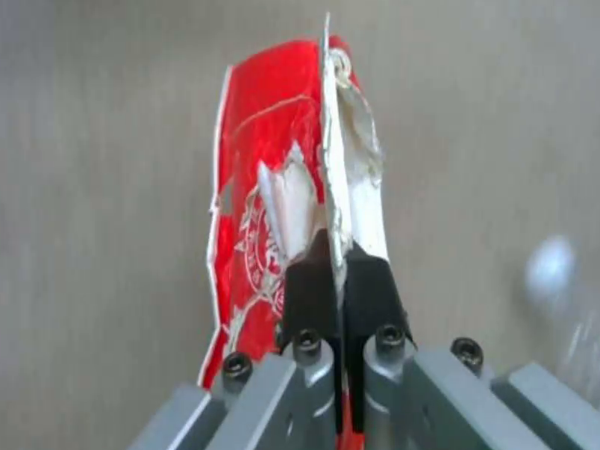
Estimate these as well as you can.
Between point column 68, row 398 and the packet at column 275, row 192, the more distant from the lens is point column 68, row 398.
The nearer to the camera, of point column 43, row 342 and point column 171, row 207, is point column 43, row 342.
When point column 16, row 237 and point column 473, row 167 are compared by distance to the camera, the closer is point column 16, row 237.
Along the camera's viewing axis, point column 48, row 22 is 26.9 centimeters out.
The distance from the camera to point column 69, row 165 is 22.8 centimeters.
